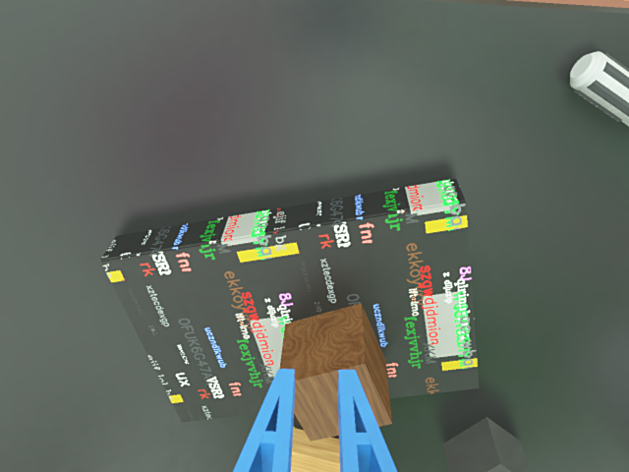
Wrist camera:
[INFO] Euclidean distance the block at pixel (314,453) to the cube at pixel (322,361): 139 mm
[INFO] the cube at pixel (322,361) distance to camera: 270 mm
[INFO] nearer of the book at pixel (294,270) and the block at pixel (314,453): The book
[INFO] point (223,286) z distance from camera: 294 mm
[INFO] point (63,223) range from camera: 305 mm
[INFO] depth reading for point (229,75): 257 mm
[INFO] closest to lens, point (593,310) or point (586,20): Point (586,20)
